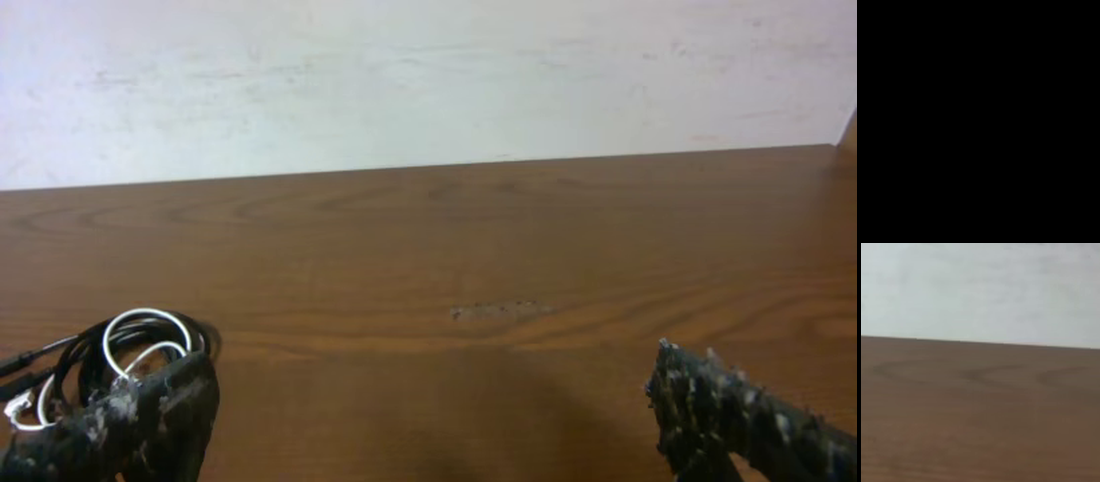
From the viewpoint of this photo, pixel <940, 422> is 441 millimeters away.
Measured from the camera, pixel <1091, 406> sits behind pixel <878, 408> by 91 millimeters.
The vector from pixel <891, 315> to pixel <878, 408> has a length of 185 millimeters.
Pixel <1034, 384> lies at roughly 556 millimeters from the camera.
